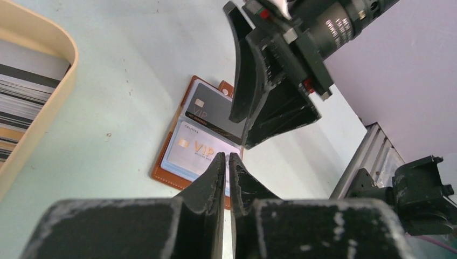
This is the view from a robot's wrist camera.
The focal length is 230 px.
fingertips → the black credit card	17 centimeters.
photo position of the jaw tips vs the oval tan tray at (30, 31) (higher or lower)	Lower.
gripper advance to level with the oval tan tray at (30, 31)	12 centimeters.
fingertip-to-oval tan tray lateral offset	18 centimeters left.
